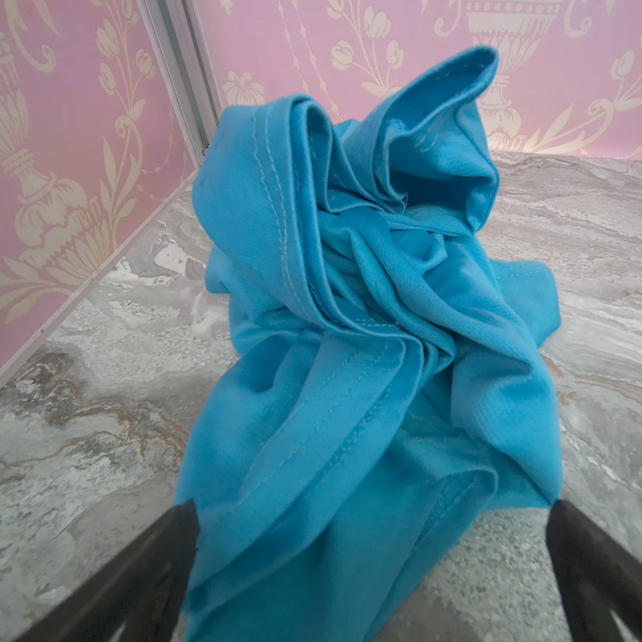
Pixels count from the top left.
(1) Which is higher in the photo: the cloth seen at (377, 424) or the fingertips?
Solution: The cloth seen at (377, 424).
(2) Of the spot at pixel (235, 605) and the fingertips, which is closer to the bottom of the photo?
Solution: The spot at pixel (235, 605).
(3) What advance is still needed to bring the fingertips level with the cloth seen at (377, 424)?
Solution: Roughly 2.9 centimeters.
